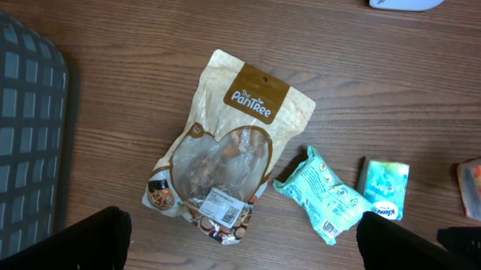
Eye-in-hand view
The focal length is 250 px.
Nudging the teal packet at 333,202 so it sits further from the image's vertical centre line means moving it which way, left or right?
right
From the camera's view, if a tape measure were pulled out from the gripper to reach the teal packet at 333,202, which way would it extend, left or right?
right
